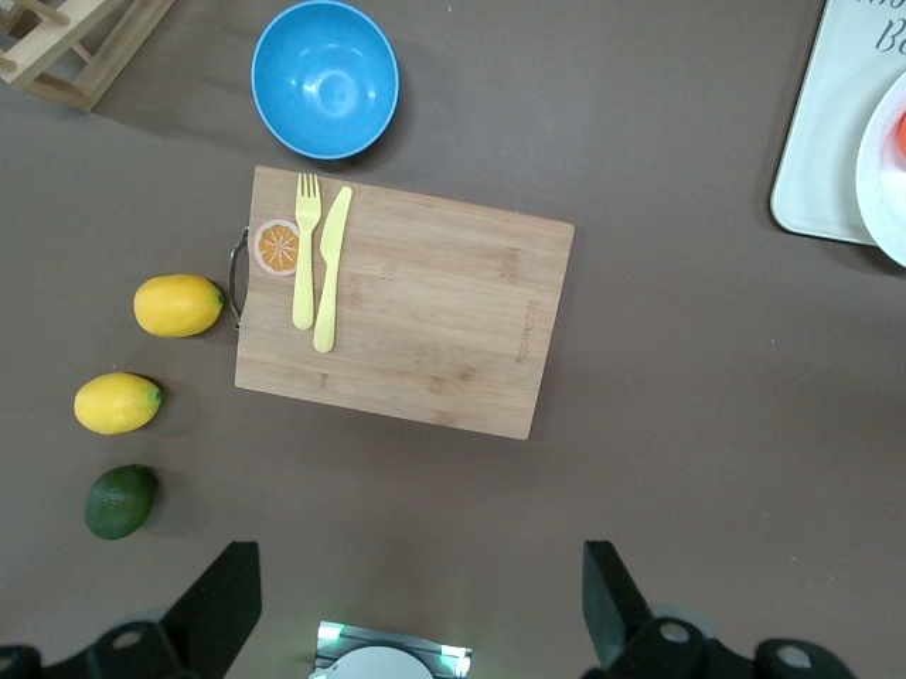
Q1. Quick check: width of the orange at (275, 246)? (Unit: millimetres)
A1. about 48mm

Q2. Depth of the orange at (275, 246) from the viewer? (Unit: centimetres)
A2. about 56.4cm

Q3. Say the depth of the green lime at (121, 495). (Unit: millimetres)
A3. about 595mm

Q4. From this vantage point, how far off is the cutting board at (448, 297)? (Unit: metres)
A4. about 0.575m

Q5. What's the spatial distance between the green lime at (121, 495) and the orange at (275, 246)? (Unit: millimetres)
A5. about 323mm

